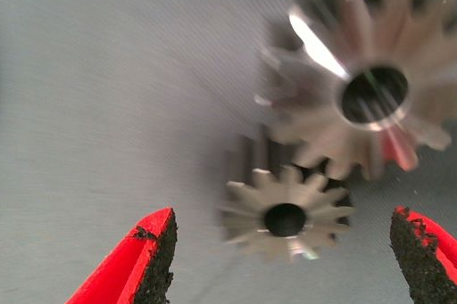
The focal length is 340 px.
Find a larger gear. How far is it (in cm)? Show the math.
Position in the image: (389, 60)
Endpoints: (275, 140), (444, 25)
Apparent size = sqrt((444 - 275)^2 + (140 - 25)^2) = 204 px
Physical size ≈ 4.7 cm
Depth = focal length * physical size / apparent size = 340 * 4.7 / 204 = 7.8 cm
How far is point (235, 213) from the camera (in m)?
0.10
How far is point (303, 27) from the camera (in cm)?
7.7
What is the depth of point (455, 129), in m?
0.11
